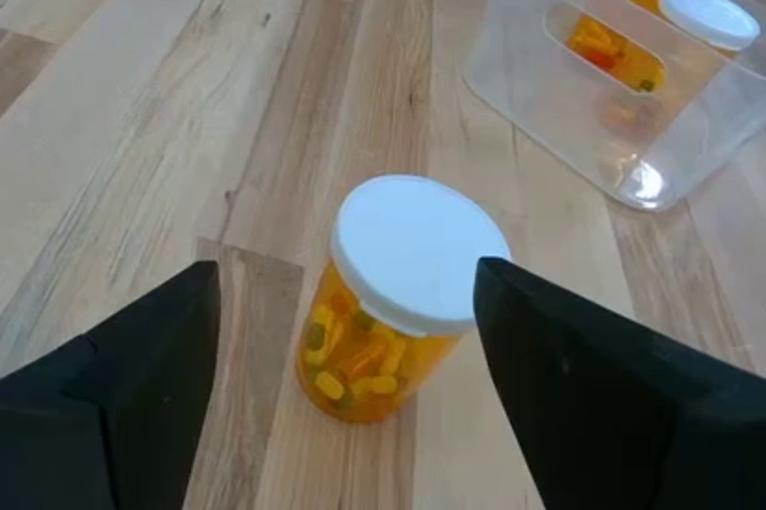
**Find the depth of the white cap at x=416, y=232. In cm, please. Return JSON.**
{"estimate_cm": 15.5}

**How wide do my fingers need to spread to hold the pill bottle at x=392, y=318, in cm? Return JSON.**
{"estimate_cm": 3.6}

**How long is the pill bottle at x=392, y=318 please, in cm? Return JSON.**
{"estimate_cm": 7.8}

**Now find how far the pill bottle at x=392, y=318 is from the white cap at x=416, y=232. In cm, please. Return JSON.**
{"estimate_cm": 2.4}

